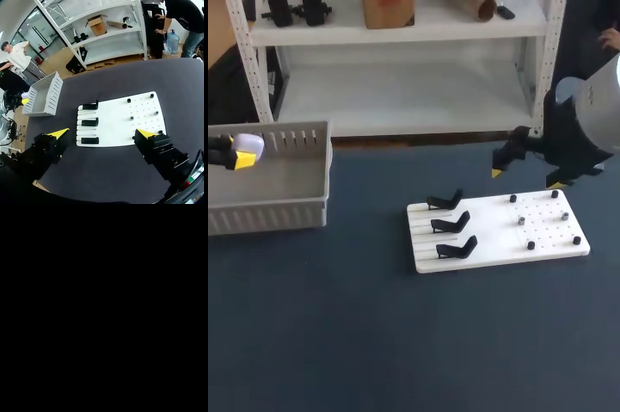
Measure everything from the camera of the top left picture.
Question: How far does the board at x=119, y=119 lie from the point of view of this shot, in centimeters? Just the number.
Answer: 27.9

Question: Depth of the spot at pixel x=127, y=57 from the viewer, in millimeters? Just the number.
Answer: 1412

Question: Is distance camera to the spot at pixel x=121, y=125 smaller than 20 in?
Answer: yes

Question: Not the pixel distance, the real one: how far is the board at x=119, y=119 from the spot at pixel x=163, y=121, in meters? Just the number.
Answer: 0.141

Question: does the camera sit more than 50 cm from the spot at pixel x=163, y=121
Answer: no

